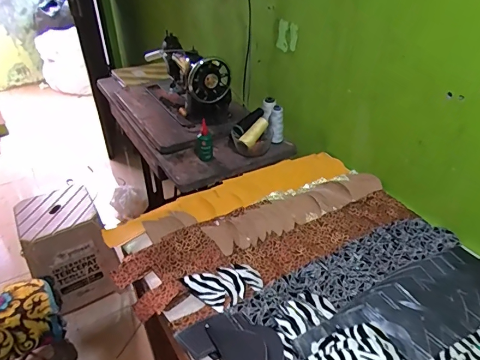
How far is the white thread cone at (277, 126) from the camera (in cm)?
116.2
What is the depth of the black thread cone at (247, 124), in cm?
112.6
